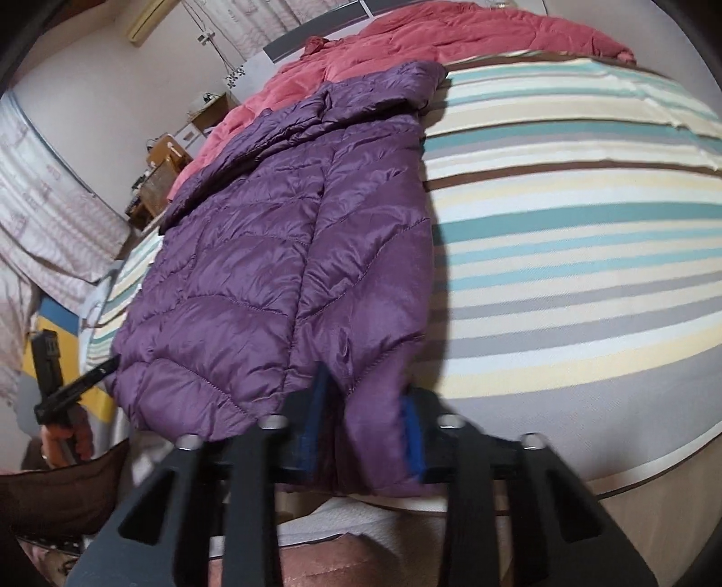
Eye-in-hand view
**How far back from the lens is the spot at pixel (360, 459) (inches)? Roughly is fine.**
approx. 4 in

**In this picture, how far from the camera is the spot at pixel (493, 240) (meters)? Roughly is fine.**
approx. 0.15 m

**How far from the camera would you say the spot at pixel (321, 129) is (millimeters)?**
approx. 265 mm

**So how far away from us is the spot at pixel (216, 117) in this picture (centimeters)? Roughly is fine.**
approx. 206 cm

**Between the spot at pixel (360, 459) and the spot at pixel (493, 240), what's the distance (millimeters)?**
approx. 134 mm

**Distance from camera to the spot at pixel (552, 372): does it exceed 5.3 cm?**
yes

